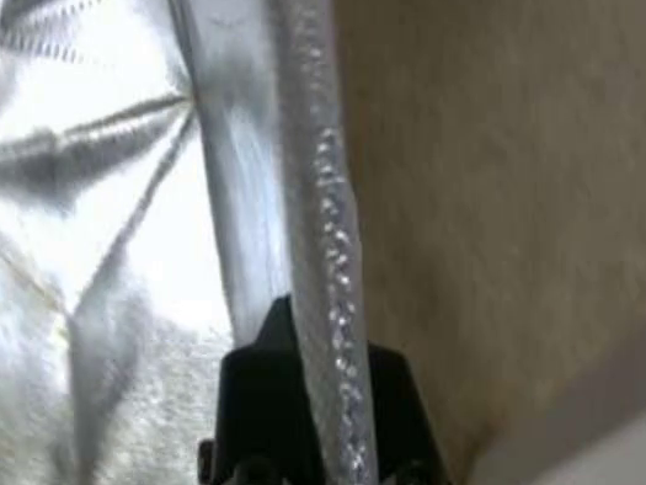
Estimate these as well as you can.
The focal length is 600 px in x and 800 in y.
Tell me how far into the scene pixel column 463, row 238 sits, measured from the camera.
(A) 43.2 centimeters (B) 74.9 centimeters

A

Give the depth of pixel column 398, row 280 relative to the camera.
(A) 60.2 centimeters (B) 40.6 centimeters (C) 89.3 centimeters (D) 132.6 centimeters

B

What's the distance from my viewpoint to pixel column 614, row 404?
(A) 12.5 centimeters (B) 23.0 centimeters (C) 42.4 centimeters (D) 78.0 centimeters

B

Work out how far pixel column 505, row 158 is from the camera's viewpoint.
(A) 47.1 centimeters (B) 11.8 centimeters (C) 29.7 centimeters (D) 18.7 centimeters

A

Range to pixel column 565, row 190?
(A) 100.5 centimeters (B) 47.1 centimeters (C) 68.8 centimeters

B

